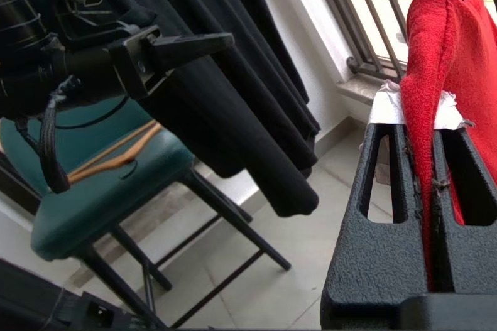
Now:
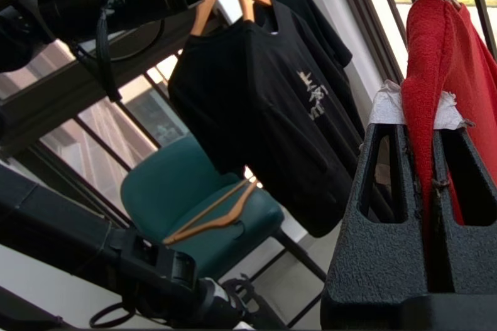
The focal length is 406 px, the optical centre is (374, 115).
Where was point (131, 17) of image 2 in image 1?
moved
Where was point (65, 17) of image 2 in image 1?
moved
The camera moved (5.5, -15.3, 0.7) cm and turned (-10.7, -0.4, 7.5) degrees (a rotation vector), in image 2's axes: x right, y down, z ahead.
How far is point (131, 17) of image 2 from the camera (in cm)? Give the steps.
Same point in image 1: it moved, so can't triangulate
Estimated depth ≈ 44.7 cm
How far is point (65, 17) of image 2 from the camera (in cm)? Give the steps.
Same point in image 1: it moved, so can't triangulate
Estimated depth ≈ 41.7 cm
